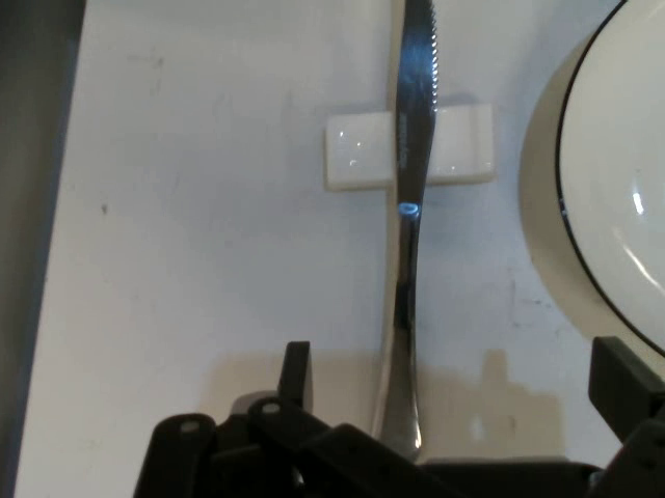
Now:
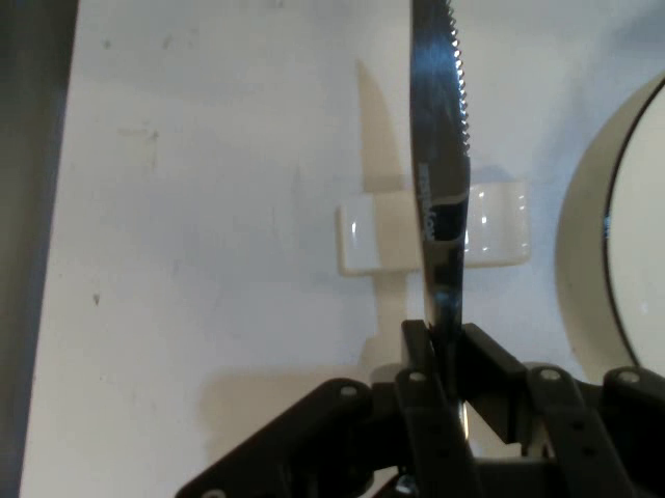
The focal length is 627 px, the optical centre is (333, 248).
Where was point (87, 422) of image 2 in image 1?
[95, 319]
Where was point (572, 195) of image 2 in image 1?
[535, 121]
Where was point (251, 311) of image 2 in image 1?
[244, 223]
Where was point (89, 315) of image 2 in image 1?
[98, 224]
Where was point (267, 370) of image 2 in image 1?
[257, 276]
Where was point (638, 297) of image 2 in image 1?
[587, 208]
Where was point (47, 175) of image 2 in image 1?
[61, 96]
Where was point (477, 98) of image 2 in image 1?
[454, 31]
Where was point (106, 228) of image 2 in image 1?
[114, 146]
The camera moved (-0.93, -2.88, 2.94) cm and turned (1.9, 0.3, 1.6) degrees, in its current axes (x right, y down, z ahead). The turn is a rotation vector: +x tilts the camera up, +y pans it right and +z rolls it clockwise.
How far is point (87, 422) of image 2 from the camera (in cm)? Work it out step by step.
Match in image 1: (95, 319)
Lens distortion: small
Without the rotation = (95, 319) rotated by (-1.9, -0.3, -1.6) degrees = (93, 347)
Shift in y = 347 - 422 = -75 px
Pixels from centre = 347 - 248 = 99 px
Depth = (focal length · move down - pixels from centre · move ahead) / shift = (627 · (-2.88) - 99 · 2.94) / (-75) = (-1805.76 - 291.06) / (-75) = -2096.82 / (-75) = 28.0 cm
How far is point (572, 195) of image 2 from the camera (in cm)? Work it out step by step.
Match in image 1: (535, 121)
Lens distortion: small
Without the rotation = (535, 121) rotated by (-1.9, -0.3, -1.6) degrees = (527, 137)
Shift in y = 137 - 195 = -58 px
Pixels from centre = 137 - 248 = -111 px
Depth = (focal length · move down - pixels from centre · move ahead) / shift = (627 · (-2.88) - (-111) · 2.94) / (-58) = (-1805.76 - (-326.34)) / (-58) = -1479.42 / (-58) = 25.5 cm
